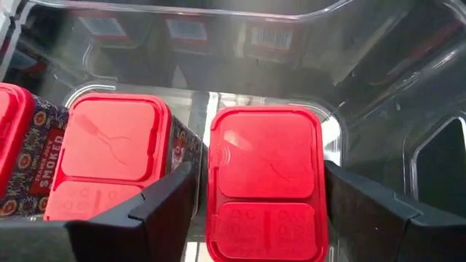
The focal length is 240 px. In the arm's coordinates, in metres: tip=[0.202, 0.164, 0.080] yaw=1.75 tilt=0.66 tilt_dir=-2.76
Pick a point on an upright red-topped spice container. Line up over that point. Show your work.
Upright red-topped spice container: at (266, 171)
Spot straight below the gripper: (256, 174)
Error right in the picture ~ 0.005 m
Error up in the picture ~ -0.001 m
Picture right, in the arm's axes = (cos(yaw), sin(yaw)) = (cos(1.75), sin(1.75)) = (-0.178, 0.984)
Picture up, in the arm's axes = (-sin(yaw), cos(yaw)) = (-0.984, -0.178)
Move = error right * picture right + error up * picture up = 0.005 * (-0.178, 0.984) + (-0.001) * (-0.984, -0.178) = (0.000, 0.005) m
New position = tip + move = (0.202, 0.164) + (0.000, 0.005) = (0.202, 0.169) m
Distance to move = sqrt(0.000**2 + 0.005**2) = 0.005 m
Lined up to begin with (within 0.02 m)? 0.005 < 0.02, so yes
